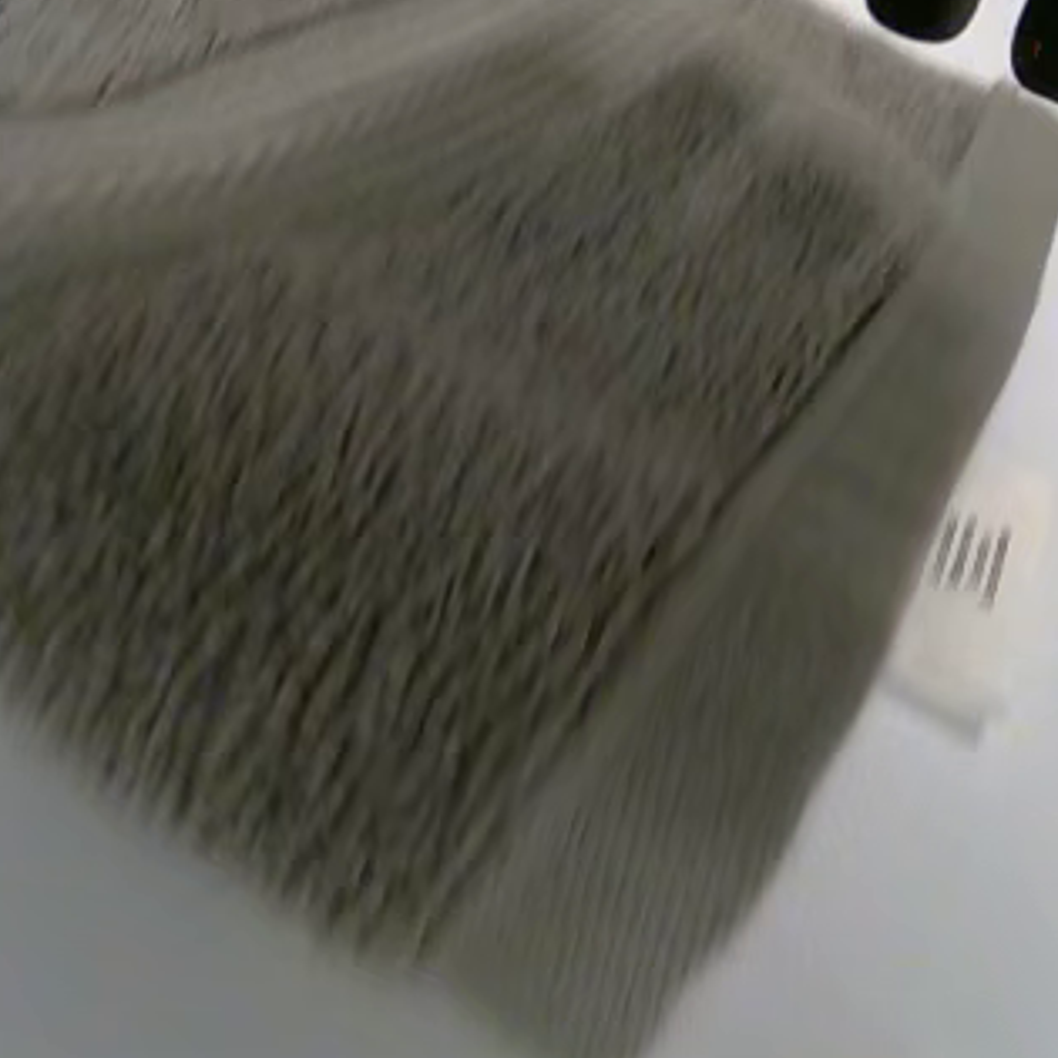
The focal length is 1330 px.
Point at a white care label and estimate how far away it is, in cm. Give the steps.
Pixel: (968, 619)
Edges: (924, 574), (1028, 614)
Size in the image = sqrt((1028 - 924)^2 + (614 - 574)^2) = 111 px
Real size ≈ 1.6 cm
Depth = focal length * real size / size in the image = 1330 * 1.6 / 111 = 19.2 cm
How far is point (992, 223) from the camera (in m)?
0.25
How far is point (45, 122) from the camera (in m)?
0.18
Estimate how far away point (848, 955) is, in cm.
13.9
